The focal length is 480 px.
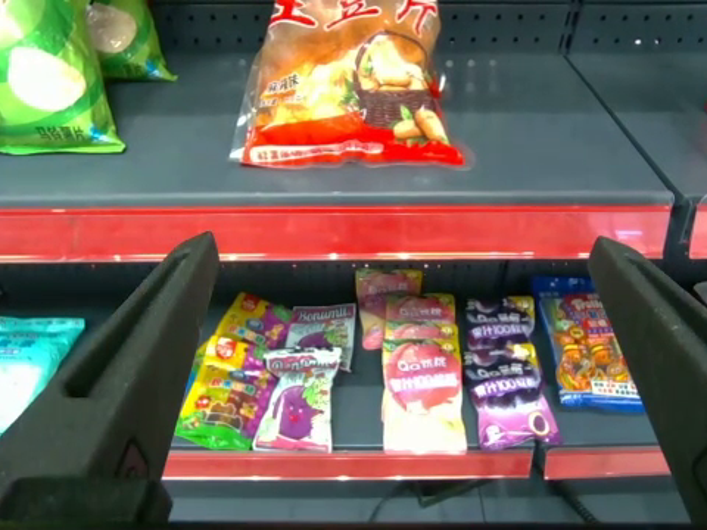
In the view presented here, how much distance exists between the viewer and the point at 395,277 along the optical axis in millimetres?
817

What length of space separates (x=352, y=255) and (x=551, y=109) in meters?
0.261

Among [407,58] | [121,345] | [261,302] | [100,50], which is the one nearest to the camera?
[121,345]

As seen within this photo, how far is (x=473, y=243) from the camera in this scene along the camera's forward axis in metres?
0.356

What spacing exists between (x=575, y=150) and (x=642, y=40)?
0.269 meters

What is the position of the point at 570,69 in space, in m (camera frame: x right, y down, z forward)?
(0.242, -0.217, 0.532)

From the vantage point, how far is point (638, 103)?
0.470 m

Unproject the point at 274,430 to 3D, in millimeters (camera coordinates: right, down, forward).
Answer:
(-105, 220, 644)

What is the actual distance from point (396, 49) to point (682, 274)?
710 mm

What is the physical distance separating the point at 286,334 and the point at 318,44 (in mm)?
478

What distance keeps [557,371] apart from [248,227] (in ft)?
1.727

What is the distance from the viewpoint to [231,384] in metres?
0.699

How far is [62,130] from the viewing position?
399mm

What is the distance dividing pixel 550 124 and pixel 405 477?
491 millimetres

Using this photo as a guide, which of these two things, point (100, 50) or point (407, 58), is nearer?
point (407, 58)

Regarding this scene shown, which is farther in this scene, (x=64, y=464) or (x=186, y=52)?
(x=186, y=52)

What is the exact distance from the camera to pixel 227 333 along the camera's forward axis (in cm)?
75.2

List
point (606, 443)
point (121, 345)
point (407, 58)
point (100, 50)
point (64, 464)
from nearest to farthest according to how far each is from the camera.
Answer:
point (64, 464)
point (121, 345)
point (407, 58)
point (100, 50)
point (606, 443)

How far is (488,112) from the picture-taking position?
18.02 inches

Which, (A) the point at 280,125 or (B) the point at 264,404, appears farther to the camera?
(B) the point at 264,404

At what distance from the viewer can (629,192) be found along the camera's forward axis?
356mm

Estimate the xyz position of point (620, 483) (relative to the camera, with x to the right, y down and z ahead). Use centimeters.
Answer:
(54.5, 44.6, 95.9)

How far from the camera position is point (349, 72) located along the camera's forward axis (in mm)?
371
